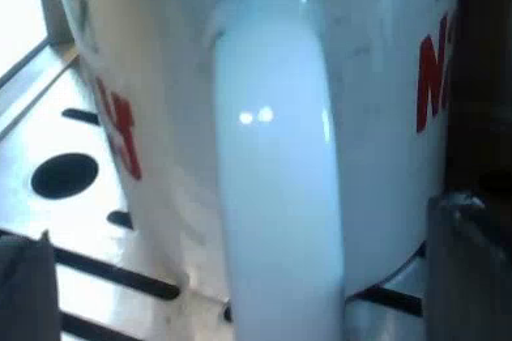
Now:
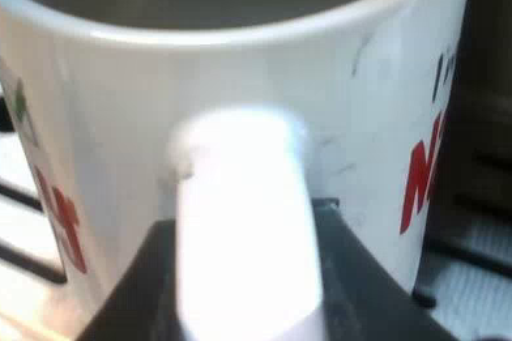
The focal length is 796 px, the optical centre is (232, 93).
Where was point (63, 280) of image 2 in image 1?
out of view
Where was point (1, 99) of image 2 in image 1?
[51, 165]
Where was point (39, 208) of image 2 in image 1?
[105, 273]
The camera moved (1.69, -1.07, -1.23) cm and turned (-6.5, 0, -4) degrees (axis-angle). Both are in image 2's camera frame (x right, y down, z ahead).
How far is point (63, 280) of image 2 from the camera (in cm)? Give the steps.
In image 1: out of view, so can't triangulate
Estimated depth ≈ 18.9 cm
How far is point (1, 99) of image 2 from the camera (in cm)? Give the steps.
In image 1: (51, 165)
Lens distortion: small
Corrected for the turn = (51, 165) rotated by (6.5, 0, 4) degrees = (50, 62)
Shift in x = 50 - 1 = 49 px
Pixels from centre = 50 - 232 = -182 px
Depth = (focal length × move right - pixels from centre × move ahead) / shift = (796 × 1.69 - (-182) × (-1.23)) / 49 = (1345.24 - 223.86) / 49 = 1121.38 / 49 = 22.9 cm
